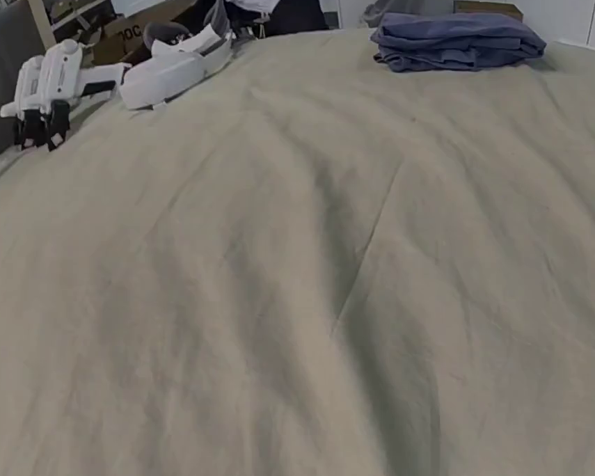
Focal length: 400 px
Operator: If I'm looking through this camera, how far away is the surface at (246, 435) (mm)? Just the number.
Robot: 195
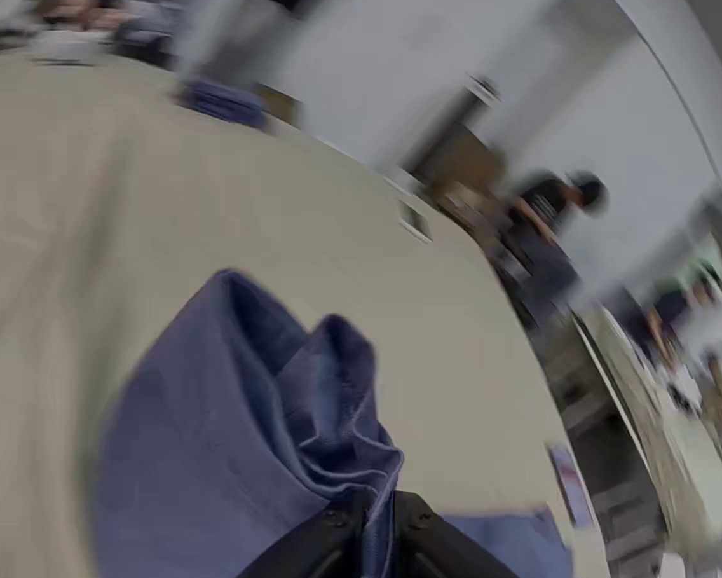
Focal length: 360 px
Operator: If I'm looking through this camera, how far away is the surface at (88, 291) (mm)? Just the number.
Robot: 279
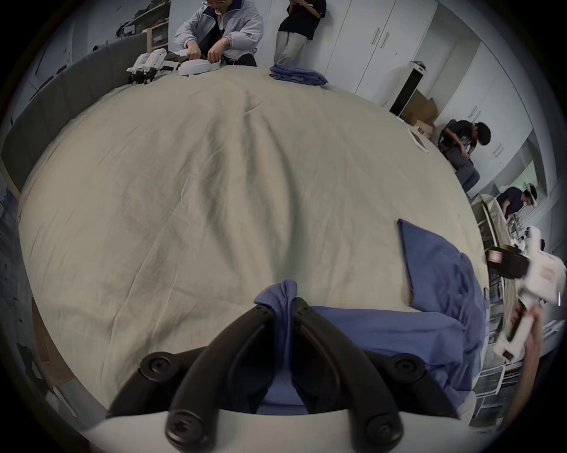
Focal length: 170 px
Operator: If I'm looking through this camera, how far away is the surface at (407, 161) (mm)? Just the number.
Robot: 356
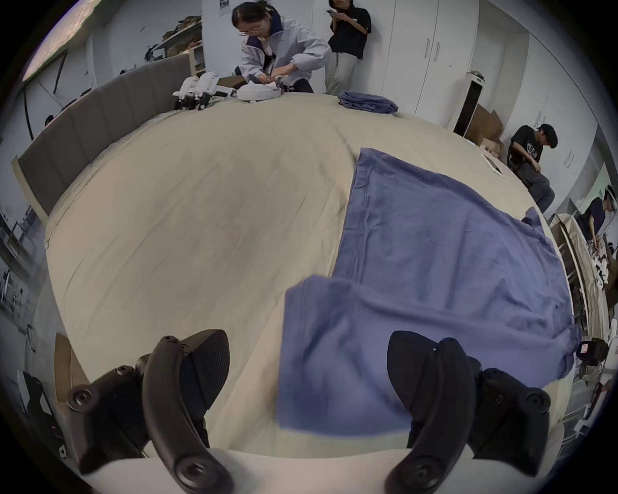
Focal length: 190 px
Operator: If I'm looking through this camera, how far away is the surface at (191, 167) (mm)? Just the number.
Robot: 293
